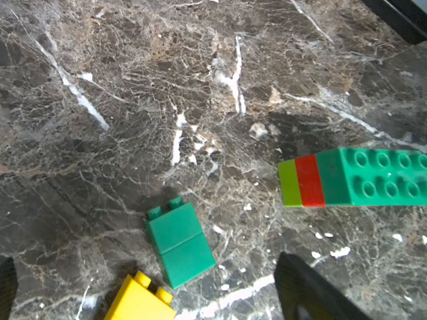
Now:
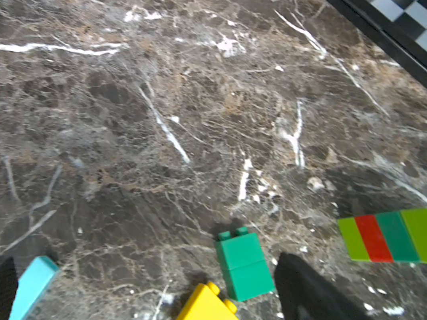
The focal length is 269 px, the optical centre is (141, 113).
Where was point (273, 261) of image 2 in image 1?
[215, 229]
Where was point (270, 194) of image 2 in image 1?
[208, 151]
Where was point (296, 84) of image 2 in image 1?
[234, 17]
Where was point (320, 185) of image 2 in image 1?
[263, 131]
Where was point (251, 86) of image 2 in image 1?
[182, 24]
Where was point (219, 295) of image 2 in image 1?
[151, 285]
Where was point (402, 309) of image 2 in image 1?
[348, 249]
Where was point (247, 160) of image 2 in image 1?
[180, 114]
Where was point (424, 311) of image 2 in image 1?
[369, 245]
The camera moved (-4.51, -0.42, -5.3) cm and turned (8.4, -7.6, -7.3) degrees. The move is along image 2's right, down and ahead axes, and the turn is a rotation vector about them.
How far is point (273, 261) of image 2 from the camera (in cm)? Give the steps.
Match in image 1: (215, 229)
Lens distortion: small, but non-square pixels can throw off triangulation
Depth by eye ≈ 22.2 cm
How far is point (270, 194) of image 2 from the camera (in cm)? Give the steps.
Match in image 1: (208, 151)
Lens distortion: small, but non-square pixels can throw off triangulation
Depth by eye ≈ 24.5 cm
